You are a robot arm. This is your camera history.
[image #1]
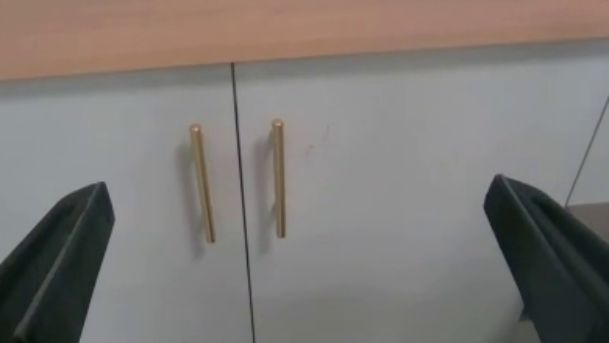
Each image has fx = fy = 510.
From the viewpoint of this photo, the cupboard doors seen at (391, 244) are 26.2 in away.
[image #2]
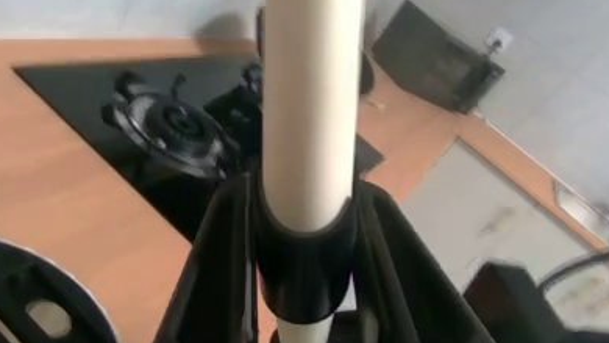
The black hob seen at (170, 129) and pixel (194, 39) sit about 16.8 in from each other.
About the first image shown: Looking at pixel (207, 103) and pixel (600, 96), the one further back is pixel (600, 96).
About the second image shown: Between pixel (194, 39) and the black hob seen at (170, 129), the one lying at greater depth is pixel (194, 39).
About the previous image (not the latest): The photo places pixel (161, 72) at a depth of 18.6 in.
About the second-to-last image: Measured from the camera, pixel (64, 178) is 20.4 in away.
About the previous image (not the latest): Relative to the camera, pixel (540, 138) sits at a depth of 24.0 in.
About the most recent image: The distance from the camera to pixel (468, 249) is 66.8 in.
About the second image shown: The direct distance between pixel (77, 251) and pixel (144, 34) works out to 22.6 in.
